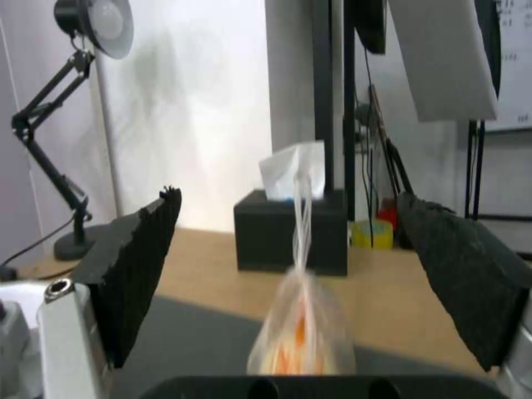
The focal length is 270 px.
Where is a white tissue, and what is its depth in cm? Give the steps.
Pixel: (303, 157)
Endpoints: (260, 172), (324, 170)
Size in the image = sqrt((324 - 260)^2 + (172 - 170)^2) = 64 px
Actual size: about 12.1 cm
Depth = focal length * actual size / size in the image = 270 * 12.1 / 64 = 51.0 cm
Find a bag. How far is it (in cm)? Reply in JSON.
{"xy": [303, 337], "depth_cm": 23.2}
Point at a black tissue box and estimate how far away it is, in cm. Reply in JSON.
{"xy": [265, 223], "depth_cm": 47.8}
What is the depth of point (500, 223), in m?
2.17
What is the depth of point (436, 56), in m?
1.34
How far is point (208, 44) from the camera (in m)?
0.65
